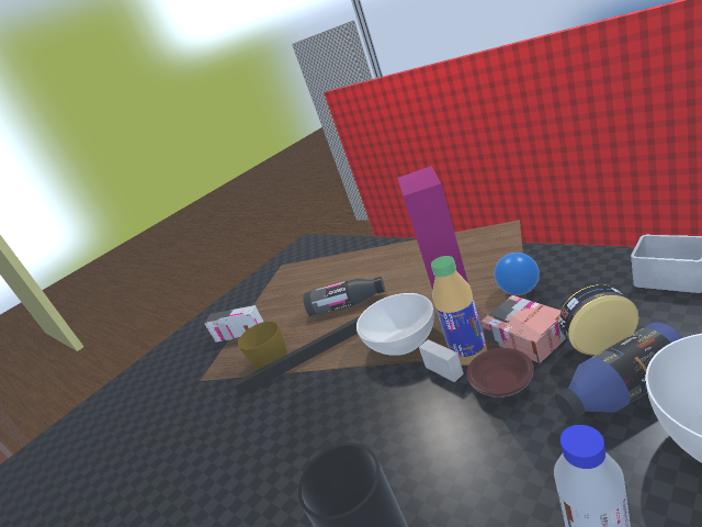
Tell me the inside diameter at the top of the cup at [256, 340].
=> 7.1 cm
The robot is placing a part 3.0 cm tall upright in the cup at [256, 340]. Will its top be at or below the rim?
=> yes
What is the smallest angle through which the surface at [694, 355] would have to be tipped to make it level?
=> 77°
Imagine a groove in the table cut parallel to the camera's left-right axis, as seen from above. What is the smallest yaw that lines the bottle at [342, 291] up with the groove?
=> 3°
